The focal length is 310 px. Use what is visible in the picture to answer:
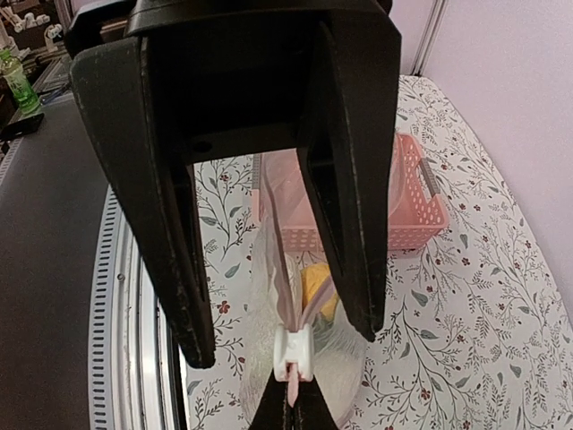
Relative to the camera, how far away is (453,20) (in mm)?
661

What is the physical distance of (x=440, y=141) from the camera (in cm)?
65.6

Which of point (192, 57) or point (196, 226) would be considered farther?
point (196, 226)

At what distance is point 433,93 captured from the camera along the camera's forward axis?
2.583ft

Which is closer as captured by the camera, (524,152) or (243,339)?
(243,339)

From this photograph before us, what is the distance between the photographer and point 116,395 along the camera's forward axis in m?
0.317

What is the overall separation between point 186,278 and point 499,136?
0.793 meters

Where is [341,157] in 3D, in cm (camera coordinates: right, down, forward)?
(1.3, -1.3, 7.2)

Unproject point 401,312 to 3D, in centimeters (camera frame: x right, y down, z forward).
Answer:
(17.0, 14.8, 41.9)

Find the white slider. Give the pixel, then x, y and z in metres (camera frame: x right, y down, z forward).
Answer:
(293, 352), at (0.002, 0.039, 0.080)

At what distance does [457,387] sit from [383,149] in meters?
0.454

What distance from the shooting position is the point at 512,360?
1.210ft

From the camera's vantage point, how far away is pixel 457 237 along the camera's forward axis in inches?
19.72

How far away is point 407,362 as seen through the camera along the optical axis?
37.5 cm

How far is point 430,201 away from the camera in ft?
1.508

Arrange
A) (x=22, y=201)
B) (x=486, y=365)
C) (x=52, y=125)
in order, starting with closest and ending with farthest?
(x=486, y=365), (x=22, y=201), (x=52, y=125)

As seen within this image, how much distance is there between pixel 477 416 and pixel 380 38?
1.647ft

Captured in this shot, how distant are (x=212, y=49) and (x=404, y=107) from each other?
760 mm
